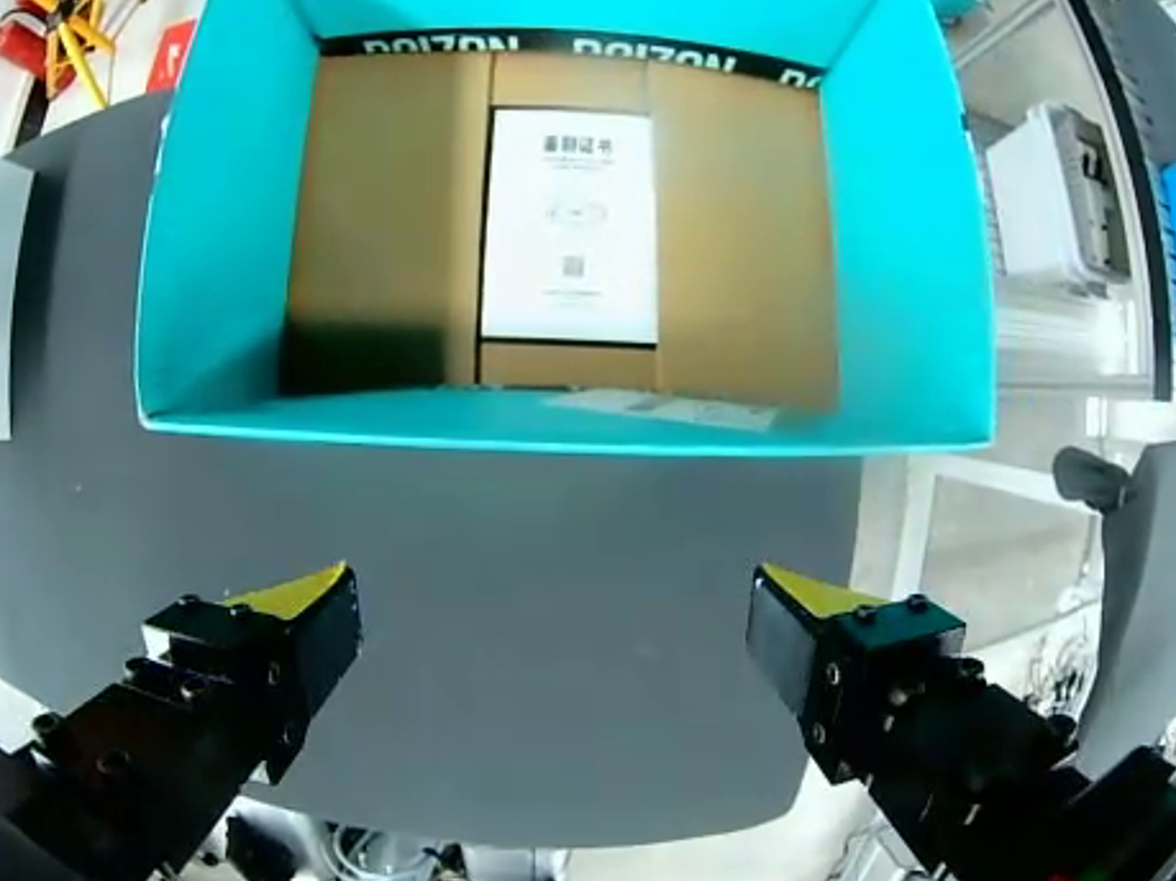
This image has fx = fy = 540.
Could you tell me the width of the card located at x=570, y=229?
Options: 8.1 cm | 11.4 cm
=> 11.4 cm
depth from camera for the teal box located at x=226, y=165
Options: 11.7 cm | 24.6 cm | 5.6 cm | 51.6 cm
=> 24.6 cm
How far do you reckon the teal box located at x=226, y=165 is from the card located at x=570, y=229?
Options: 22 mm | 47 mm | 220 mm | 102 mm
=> 220 mm
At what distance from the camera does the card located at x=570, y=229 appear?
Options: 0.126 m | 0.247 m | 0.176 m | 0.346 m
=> 0.346 m
